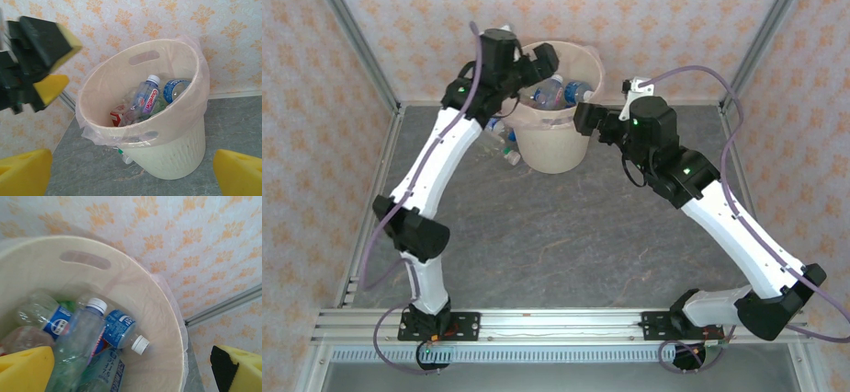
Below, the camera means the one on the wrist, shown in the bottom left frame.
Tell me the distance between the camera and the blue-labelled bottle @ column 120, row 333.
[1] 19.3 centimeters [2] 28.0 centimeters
[2]
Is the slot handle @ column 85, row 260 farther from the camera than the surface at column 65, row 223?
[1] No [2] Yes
[1]
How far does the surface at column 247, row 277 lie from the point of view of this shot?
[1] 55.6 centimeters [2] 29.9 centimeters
[1]
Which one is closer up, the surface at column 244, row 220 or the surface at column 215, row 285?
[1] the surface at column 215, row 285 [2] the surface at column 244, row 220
[2]
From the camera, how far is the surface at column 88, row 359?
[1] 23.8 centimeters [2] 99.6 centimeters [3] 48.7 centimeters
[1]
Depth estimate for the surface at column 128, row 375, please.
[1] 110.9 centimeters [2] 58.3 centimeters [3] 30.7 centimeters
[3]
